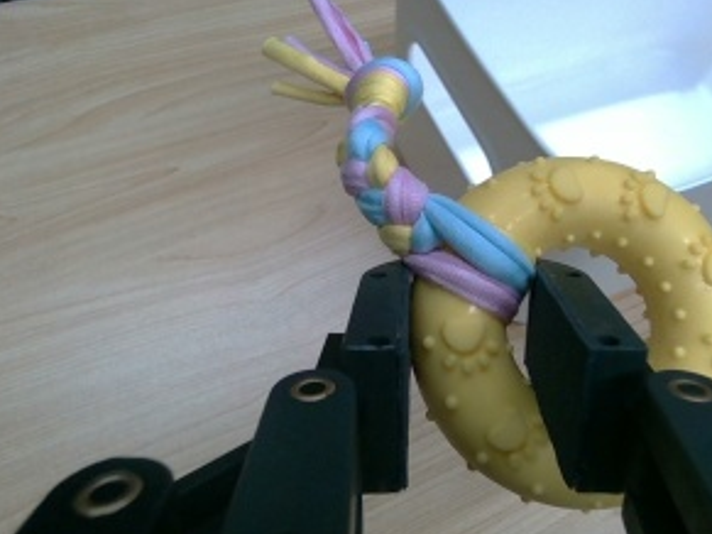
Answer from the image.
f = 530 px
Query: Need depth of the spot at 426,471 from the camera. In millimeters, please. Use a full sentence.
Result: The estimated depth of the spot at 426,471 from the camera is 268 mm.
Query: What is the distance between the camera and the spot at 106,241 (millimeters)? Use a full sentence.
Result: Seen from the camera, the spot at 106,241 lies at a depth of 326 mm.
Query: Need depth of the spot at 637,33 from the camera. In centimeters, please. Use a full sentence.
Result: The camera is separated from the spot at 637,33 by 36.8 cm.
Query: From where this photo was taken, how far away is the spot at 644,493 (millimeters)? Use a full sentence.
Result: The spot at 644,493 is at a depth of 63 mm.
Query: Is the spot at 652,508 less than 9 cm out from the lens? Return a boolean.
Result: True
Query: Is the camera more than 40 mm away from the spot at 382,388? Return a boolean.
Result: True
